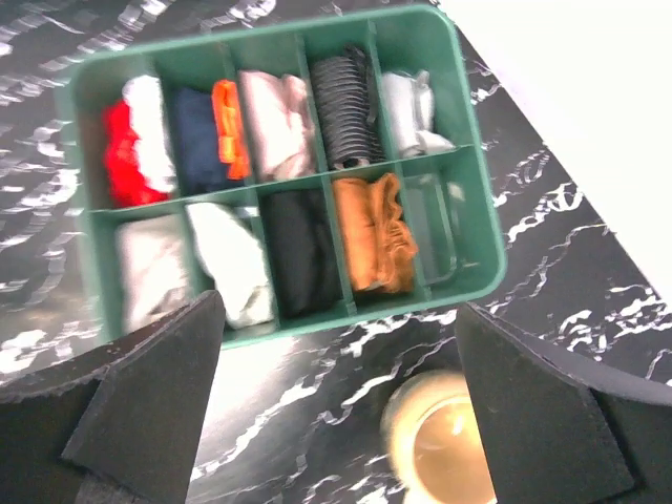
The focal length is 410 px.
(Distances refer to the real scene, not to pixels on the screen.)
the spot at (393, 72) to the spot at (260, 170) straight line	15.8cm.
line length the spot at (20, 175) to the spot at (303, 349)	31.0cm.
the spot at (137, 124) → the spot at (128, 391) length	30.1cm.
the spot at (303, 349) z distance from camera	38.4cm.
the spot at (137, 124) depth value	32.6cm.
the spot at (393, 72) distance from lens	38.3cm.
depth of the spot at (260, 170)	34.3cm.
